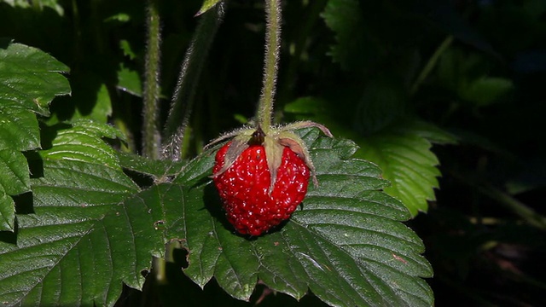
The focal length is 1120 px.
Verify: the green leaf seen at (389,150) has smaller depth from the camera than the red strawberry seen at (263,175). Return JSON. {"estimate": false}
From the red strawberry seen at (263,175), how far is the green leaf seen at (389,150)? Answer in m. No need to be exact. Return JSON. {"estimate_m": 0.06}
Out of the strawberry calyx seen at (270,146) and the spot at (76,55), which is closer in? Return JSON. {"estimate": "strawberry calyx seen at (270,146)"}
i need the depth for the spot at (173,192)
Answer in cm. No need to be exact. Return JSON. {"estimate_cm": 18}
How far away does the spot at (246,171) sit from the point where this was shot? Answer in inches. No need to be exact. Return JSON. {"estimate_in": 6}
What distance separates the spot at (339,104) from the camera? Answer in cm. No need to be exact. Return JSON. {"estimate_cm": 23}
